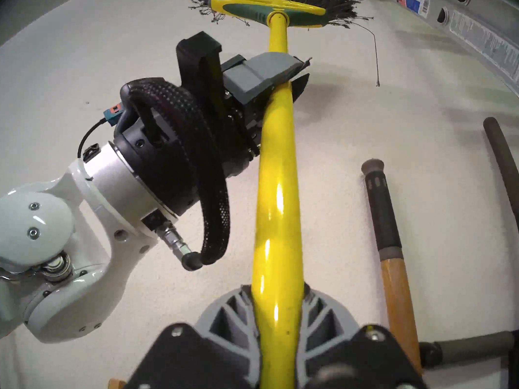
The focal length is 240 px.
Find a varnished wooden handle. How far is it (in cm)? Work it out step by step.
Pixel: (400, 312)
Opposite edges: (388, 319), (413, 314)
Span in the image = sqrt((413 - 388)**2 + (319 - 314)**2) = 25 px
Actual span ~ 3.3 cm
Distance from the camera = focal length * actual span / span in the image = 240 * 3.3 / 25 = 31.7 cm
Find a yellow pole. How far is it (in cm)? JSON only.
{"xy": [277, 352], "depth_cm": 9.8}
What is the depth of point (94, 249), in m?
0.138
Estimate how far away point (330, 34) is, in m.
0.635
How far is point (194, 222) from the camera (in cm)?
41.7
